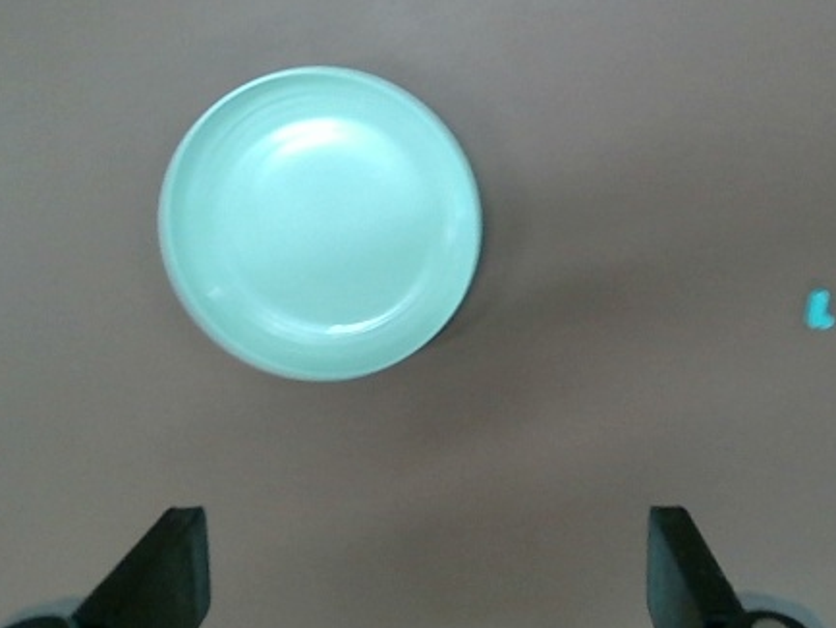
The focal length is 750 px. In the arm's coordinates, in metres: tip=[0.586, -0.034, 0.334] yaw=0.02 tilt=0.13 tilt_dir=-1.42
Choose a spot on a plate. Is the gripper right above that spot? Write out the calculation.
Plate: at (319, 207)
Going straight down, the gripper lands at: (452, 227)
Error right in the image ≈ -0.086 m
Error up in the image ≈ 0.014 m
Image right, in the arm's axes = (cos(yaw), sin(yaw)) = (cos(0.02), sin(0.02)) = (1.000, 0.020)
Image up, in the arm's axes = (-sin(yaw), cos(yaw)) = (-0.020, 1.000)
Move = error right × image right + error up × image up = -0.086 × (1.000, 0.020) + 0.014 × (-0.020, 1.000) = (-0.086, 0.012) m
New position = tip + move = (0.586, -0.034) + (-0.086, 0.012) = (0.500, -0.022) m
Length of the move = √((-0.086)² + 0.012²) = 0.087 m
Lined up (within 0.02 m)? 0.087 ≥ 0.02, so no
